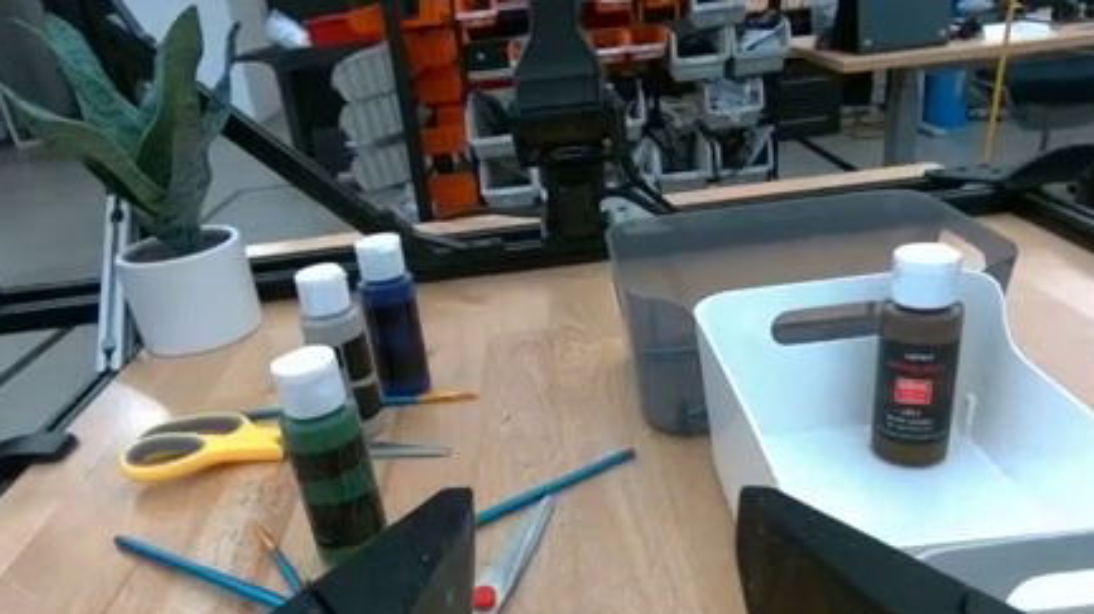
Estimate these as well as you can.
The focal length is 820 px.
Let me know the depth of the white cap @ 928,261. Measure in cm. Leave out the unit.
34.2
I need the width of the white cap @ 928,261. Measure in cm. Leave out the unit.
2.6
